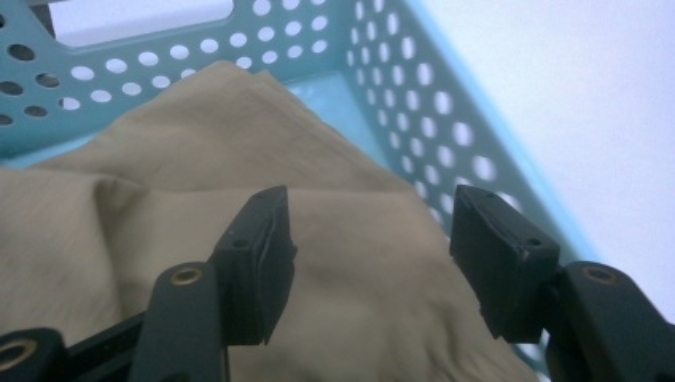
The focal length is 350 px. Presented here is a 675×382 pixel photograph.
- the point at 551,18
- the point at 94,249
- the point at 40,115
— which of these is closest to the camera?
the point at 94,249

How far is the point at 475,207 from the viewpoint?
0.285ft

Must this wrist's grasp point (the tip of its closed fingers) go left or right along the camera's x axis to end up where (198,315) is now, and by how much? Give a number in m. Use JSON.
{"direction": "left", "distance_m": 0.032}

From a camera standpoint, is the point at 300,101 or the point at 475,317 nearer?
the point at 475,317

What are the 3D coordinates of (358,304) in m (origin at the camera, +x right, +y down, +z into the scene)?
(0.010, 0.051, 0.156)

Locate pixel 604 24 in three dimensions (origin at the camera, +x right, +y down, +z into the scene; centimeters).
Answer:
(20.9, -13.1, 26.9)

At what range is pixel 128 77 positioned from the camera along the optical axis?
0.572 ft

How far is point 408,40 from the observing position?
14.3 centimetres

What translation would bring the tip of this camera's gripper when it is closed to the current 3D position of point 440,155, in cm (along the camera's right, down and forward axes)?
(3.3, -2.3, 3.1)

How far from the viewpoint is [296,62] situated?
20.6cm

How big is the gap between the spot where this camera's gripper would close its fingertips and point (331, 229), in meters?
0.058

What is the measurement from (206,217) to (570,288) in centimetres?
15.3

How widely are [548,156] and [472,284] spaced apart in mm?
163

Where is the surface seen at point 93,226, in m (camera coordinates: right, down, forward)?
(-0.107, 0.016, 0.150)

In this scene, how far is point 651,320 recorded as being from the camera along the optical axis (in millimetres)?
54

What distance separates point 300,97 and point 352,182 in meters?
0.067

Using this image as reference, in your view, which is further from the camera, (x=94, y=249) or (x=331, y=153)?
(x=331, y=153)

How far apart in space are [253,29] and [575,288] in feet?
0.582

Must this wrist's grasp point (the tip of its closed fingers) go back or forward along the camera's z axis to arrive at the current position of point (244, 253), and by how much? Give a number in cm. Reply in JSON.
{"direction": "back", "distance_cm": 4.4}

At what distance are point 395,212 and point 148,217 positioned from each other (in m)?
0.122

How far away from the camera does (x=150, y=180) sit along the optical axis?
17.6 centimetres

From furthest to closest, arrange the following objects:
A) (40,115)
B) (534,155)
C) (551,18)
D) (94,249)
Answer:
(551,18)
(534,155)
(40,115)
(94,249)

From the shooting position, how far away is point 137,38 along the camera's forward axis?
0.162m

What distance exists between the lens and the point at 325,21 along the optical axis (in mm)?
189

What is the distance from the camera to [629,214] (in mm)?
201

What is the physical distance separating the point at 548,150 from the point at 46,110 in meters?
0.282

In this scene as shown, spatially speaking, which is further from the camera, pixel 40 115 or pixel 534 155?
pixel 534 155
